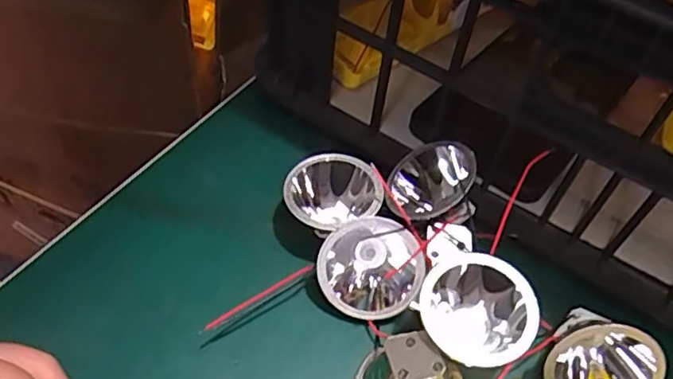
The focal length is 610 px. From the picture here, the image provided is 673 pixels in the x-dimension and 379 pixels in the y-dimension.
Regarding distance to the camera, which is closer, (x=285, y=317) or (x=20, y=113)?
(x=285, y=317)

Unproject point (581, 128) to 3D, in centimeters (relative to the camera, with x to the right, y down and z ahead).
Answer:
(9.8, -2.4, 24.3)

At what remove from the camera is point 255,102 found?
0.340 metres

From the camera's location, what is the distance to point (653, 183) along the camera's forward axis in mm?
239

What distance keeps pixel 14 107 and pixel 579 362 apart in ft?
1.833

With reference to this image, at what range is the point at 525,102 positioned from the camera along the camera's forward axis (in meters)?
0.254

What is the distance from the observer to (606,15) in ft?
0.669

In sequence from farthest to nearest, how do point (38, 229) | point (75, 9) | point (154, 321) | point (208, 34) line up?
1. point (38, 229)
2. point (208, 34)
3. point (75, 9)
4. point (154, 321)

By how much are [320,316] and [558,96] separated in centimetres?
13.7

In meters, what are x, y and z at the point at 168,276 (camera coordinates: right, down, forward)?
(-0.076, 0.039, 0.273)

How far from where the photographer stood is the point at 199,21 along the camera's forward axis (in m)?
0.513

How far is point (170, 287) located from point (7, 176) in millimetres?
536

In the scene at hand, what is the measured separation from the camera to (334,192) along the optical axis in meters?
0.285

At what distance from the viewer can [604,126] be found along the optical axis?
0.238 metres

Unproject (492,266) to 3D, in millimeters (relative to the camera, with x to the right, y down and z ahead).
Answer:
(64, 31, 247)

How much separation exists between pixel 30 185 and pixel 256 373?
0.566 meters

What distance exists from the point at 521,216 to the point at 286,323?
128mm

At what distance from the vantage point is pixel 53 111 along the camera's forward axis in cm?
57.5

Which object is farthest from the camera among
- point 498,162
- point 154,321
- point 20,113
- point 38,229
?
point 38,229

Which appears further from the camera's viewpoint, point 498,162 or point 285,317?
point 498,162

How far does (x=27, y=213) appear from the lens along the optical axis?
778mm

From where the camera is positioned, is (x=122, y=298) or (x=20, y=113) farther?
(x=20, y=113)

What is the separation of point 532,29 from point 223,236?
0.541 ft
